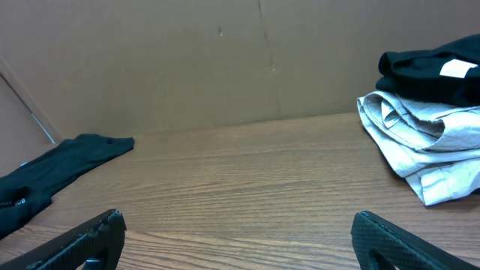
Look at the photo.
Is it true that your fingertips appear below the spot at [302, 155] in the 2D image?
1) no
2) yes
2
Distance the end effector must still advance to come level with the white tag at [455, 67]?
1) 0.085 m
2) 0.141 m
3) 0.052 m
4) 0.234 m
4
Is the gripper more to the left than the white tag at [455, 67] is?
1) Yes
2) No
1
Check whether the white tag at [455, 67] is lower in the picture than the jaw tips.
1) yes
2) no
2
